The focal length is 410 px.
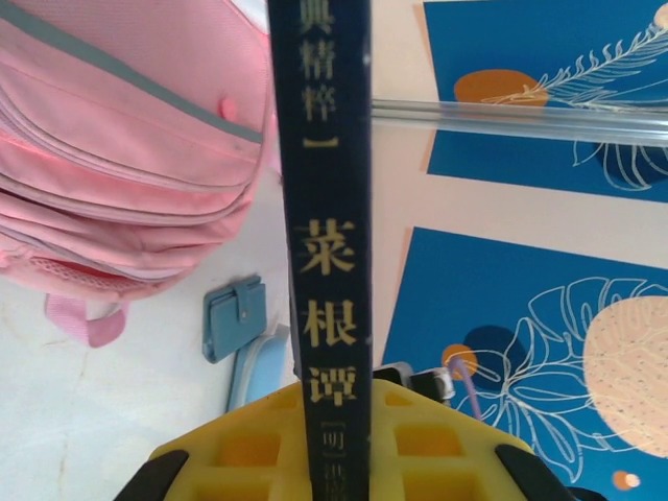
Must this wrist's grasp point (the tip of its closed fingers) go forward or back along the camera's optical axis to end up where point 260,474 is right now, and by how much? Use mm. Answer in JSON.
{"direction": "back", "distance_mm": 34}

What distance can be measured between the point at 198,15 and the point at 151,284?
0.190 m

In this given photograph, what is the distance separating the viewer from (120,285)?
0.272 m

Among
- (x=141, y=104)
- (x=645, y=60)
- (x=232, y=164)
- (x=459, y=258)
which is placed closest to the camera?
(x=141, y=104)

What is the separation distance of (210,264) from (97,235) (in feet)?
0.688

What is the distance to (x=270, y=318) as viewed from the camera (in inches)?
23.29

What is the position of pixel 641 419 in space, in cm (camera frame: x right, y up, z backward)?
(46.4, -25.9, -61.5)

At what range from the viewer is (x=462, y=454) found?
2.60 inches

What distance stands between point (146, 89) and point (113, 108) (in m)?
0.027

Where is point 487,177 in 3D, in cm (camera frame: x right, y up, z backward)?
(29.0, 13.3, -77.6)

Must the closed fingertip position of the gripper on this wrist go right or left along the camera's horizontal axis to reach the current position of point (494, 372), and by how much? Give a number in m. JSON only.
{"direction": "right", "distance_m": 0.269}

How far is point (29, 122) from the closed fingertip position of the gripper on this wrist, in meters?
0.200

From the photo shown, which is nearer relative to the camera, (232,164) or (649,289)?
(232,164)

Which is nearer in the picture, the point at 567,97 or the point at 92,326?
the point at 92,326

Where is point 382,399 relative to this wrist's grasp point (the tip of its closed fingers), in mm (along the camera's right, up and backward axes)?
(8, 5, 13)

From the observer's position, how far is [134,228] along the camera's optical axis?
26.8 cm

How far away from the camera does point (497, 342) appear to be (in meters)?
0.704

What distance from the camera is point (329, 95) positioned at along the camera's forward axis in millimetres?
43

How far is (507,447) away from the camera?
62 millimetres

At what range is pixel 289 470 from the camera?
0.059 m

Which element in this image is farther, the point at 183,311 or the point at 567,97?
the point at 567,97

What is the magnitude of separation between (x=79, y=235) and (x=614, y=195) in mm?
788

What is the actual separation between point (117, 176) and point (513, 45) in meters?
0.601

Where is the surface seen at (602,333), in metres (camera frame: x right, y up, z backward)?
(0.434, -0.138, -0.658)

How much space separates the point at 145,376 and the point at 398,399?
0.375 metres

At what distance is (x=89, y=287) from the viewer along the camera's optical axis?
0.256m

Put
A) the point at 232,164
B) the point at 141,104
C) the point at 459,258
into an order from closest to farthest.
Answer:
the point at 141,104
the point at 232,164
the point at 459,258
